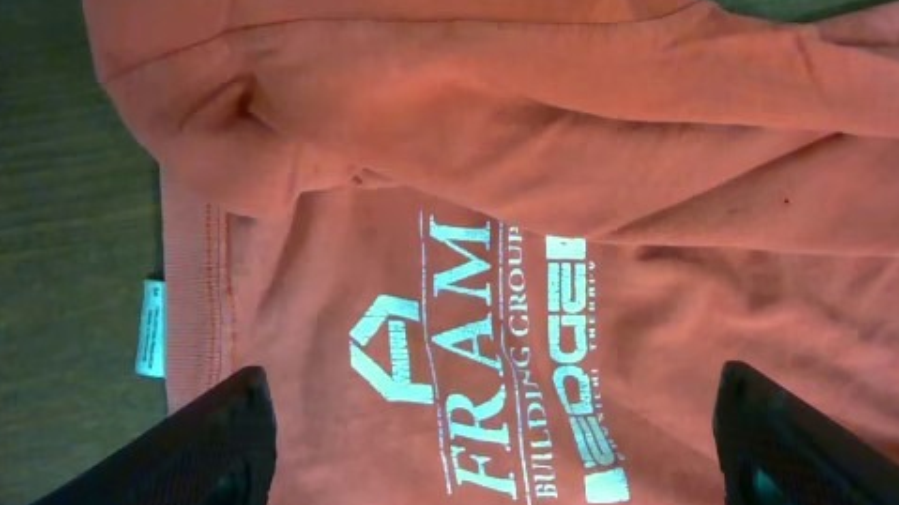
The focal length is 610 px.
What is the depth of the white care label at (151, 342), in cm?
21.6
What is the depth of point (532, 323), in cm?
21.8
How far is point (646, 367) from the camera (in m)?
0.224
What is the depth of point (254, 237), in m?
0.214
